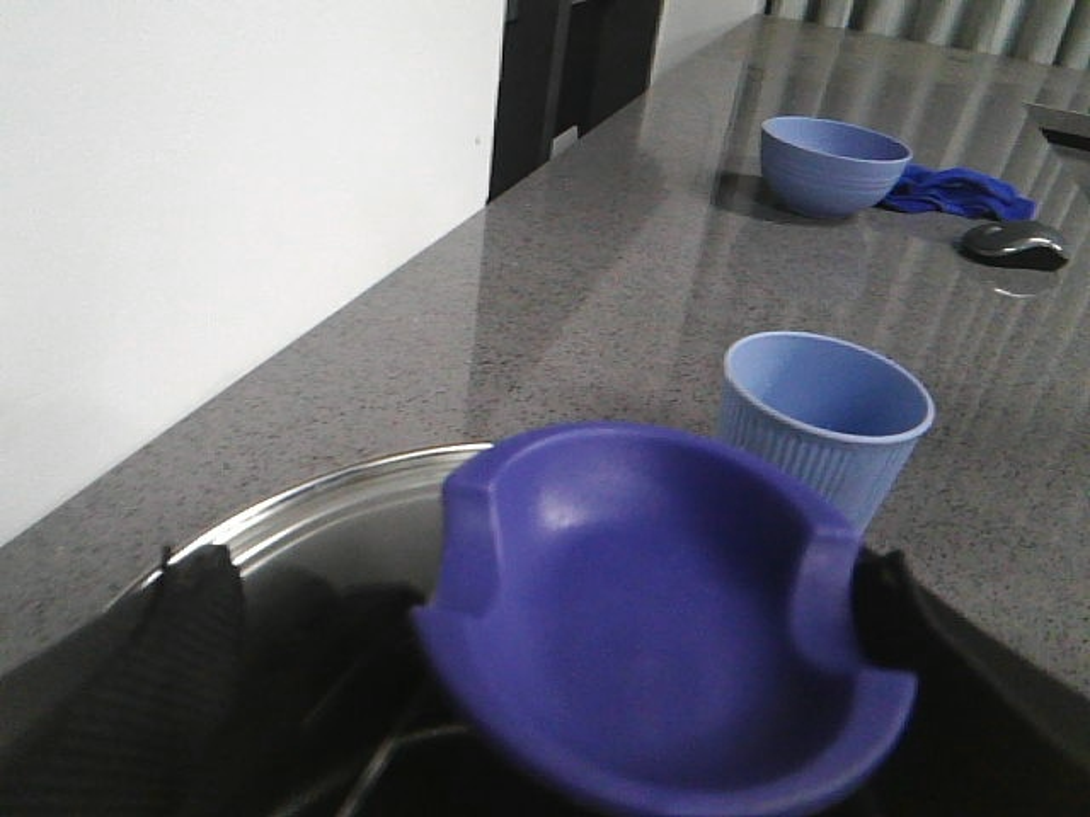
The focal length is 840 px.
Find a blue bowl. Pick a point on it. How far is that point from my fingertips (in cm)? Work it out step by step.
Where the fingertips would meet: pixel (543, 613), depth ≈ 11.6 cm
Blue bowl: pixel (831, 162), depth ≈ 80.7 cm
Forward = object depth - fingertip depth = 80.7 - 11.6 = 69.1 cm
Right of the fingertips ≈ 27.4 cm
Down from the fingertips ≈ -23.6 cm
Total distance = √(forward² + right² + down²) = √(69.1² + 27.4² + (-23.6)²) = 78.0 cm
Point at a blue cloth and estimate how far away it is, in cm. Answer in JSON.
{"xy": [954, 184], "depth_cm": 95.1}
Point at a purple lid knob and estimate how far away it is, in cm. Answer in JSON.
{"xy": [663, 628], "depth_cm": 10.7}
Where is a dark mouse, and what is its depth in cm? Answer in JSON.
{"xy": [1014, 244], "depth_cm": 80.3}
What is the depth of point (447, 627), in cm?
9.6
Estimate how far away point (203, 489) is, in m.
0.39
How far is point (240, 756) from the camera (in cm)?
18.5
